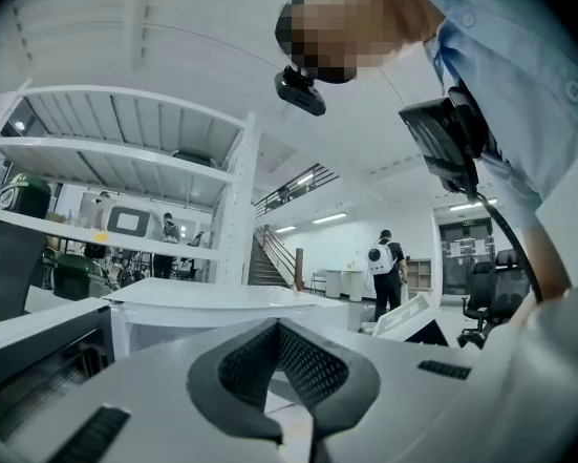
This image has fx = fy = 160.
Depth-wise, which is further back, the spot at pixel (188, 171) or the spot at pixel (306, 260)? The spot at pixel (306, 260).
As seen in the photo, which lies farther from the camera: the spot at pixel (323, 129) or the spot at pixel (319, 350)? The spot at pixel (323, 129).
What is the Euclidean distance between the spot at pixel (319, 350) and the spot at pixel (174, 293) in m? 0.28m.
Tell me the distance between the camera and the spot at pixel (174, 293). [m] 0.23m.
